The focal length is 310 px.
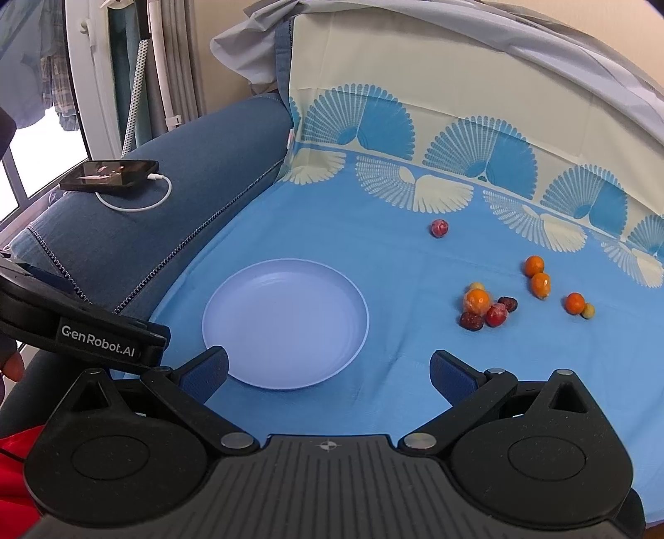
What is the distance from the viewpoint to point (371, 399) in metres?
0.305

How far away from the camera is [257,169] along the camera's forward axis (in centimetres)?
57.6

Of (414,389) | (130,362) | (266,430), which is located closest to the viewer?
(130,362)

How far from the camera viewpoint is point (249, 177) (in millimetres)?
556

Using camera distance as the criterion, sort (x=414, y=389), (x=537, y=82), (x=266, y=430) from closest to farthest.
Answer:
(x=266, y=430)
(x=414, y=389)
(x=537, y=82)

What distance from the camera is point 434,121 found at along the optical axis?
1.906 ft

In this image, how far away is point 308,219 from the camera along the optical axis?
0.540 m

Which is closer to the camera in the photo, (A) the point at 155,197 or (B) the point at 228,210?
(A) the point at 155,197

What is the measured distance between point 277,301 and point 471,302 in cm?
25.1

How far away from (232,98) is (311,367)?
3.191 feet

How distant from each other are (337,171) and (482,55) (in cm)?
42.8

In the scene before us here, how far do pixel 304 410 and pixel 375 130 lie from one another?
585 millimetres

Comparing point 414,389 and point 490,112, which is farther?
point 490,112

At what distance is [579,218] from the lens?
0.556 m

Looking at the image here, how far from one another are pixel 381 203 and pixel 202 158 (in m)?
0.338

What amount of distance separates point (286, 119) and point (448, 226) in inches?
16.88

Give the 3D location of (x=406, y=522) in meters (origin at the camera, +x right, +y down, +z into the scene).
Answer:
(0.012, 0.037, 0.036)

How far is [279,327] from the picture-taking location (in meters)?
0.367

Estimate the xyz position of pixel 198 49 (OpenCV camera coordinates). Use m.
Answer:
(-0.461, -0.801, 0.793)

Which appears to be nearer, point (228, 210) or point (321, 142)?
point (228, 210)

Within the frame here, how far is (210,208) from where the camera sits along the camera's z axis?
0.465m

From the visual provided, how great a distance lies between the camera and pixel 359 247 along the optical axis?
1.608 feet

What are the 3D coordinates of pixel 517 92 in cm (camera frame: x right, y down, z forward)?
(39.6, -39.3, 48.1)
